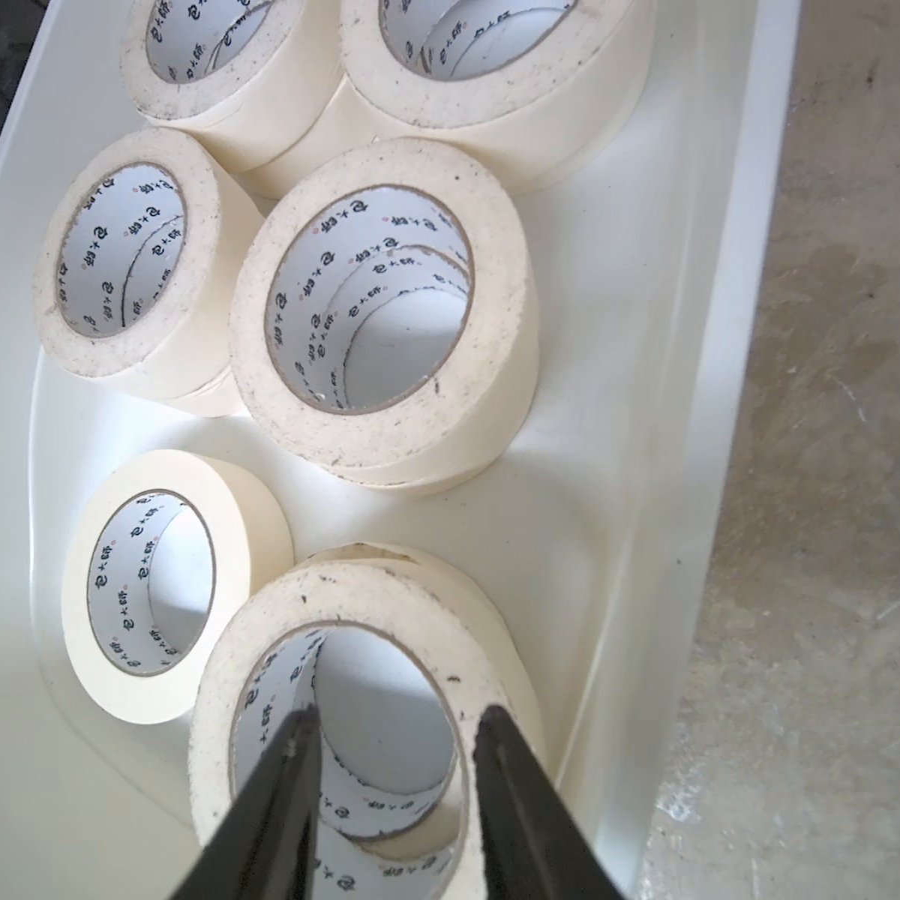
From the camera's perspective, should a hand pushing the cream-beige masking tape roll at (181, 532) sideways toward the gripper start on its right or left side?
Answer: left
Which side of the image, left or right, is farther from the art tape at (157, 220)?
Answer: right
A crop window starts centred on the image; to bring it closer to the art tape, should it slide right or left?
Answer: left
